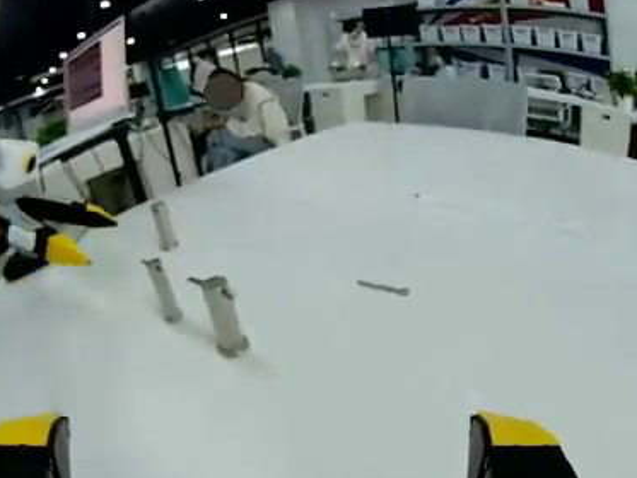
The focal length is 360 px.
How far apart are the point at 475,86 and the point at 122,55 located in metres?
0.963

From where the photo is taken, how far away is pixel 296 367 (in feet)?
0.835

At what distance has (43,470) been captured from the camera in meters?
0.056

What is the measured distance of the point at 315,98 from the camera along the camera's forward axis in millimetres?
3447

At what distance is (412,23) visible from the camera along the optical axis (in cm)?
323.3

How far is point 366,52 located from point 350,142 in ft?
12.739

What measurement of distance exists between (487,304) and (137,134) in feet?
7.090

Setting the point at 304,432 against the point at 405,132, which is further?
the point at 405,132

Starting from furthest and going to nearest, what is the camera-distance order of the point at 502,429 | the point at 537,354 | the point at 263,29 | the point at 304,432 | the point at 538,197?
the point at 263,29 → the point at 538,197 → the point at 537,354 → the point at 304,432 → the point at 502,429

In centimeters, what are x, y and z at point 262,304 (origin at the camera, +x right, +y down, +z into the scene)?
(-5.2, 6.1, 33.0)

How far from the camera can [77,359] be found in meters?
0.268

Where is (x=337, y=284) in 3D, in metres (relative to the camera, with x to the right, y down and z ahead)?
(0.019, 0.043, 0.348)

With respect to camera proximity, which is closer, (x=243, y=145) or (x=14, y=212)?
(x=14, y=212)

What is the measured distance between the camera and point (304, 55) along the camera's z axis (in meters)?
5.525

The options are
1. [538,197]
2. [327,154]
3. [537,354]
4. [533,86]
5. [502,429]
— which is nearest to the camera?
[502,429]

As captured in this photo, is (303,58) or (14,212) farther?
(303,58)

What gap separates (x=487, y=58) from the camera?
13.553ft

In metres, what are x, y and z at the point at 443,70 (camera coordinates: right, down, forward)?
(1.624, -2.091, 4.023)

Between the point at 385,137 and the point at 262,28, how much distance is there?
18.166 feet

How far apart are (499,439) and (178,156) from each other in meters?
2.342

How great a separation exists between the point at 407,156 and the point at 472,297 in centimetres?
49.8

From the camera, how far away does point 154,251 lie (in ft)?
1.502

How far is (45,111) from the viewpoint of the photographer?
4.179 meters
